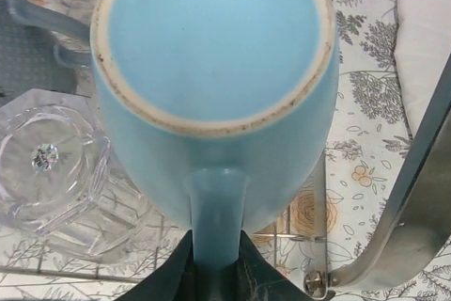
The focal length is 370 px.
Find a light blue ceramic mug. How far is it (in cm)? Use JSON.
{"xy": [216, 86], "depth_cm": 8.2}
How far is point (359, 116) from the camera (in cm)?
30.5
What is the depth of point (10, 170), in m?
0.160
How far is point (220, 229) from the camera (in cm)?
10.1
